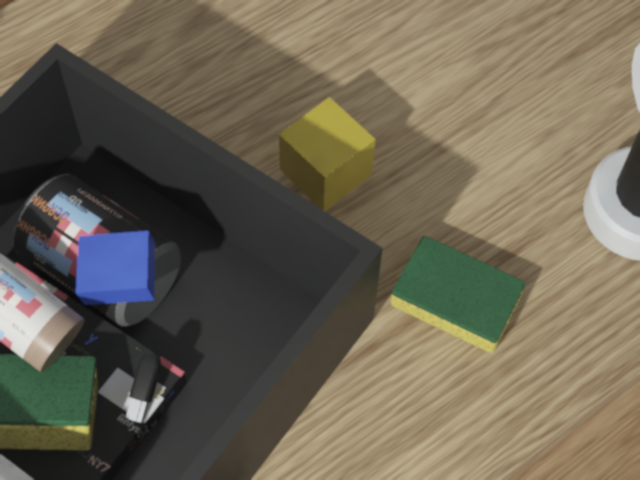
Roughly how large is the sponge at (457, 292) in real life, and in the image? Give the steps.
Physical size ≈ 8.8 cm
Opposite edges: (405, 268), (509, 317)
Size in pixels = √((509 - 405)² + (317 - 268)²) = 115 px
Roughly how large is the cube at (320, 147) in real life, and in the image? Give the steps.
Physical size ≈ 7.5 cm
Opposite edges: (295, 122), (358, 184)
Size in pixels = √((358 - 295)² + (184 - 122)²) = 88 px
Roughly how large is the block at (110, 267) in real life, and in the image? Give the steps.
Physical size ≈ 5.4 cm
Opposite edges: (77, 270), (154, 265)
Size in pixels = √((154 - 77)² + (270 - 265)²) = 77 px
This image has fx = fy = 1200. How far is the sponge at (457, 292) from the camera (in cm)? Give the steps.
Depth = focal length · physical size / size in pixels = 1200 · 8.8 / 115 = 91.8 cm
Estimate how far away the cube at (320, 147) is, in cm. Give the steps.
Depth = focal length · physical size / size in pixels = 1200 · 7.5 / 88 = 102.3 cm
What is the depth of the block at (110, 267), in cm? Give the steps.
Depth = focal length · physical size / size in pixels = 1200 · 5.4 / 77 = 84.2 cm
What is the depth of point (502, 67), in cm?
105.8
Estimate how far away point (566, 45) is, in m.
1.07
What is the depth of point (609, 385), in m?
0.92
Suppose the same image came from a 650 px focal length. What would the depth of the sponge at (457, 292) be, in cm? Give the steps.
Depth = focal length · physical size / size in pixels = 650 · 8.8 / 115 = 49.7 cm
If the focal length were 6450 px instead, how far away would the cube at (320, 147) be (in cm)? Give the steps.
Depth = focal length · physical size / size in pixels = 6450 · 7.5 / 88 = 549.7 cm
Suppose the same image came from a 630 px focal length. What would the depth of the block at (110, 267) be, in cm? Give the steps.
Depth = focal length · physical size / size in pixels = 630 · 5.4 / 77 = 44.2 cm
